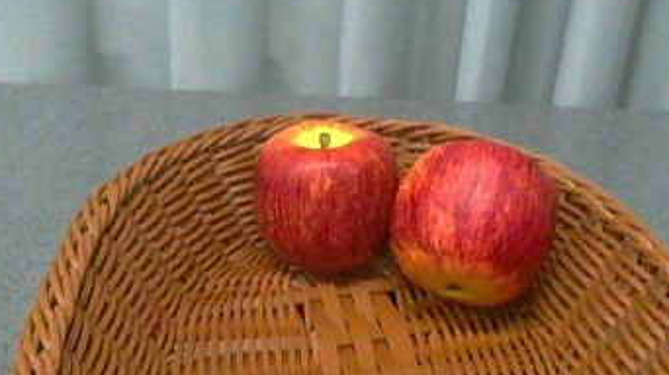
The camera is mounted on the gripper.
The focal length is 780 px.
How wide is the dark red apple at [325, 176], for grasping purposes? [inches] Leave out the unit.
2.4
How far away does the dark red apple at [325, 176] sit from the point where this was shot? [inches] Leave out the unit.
13.2
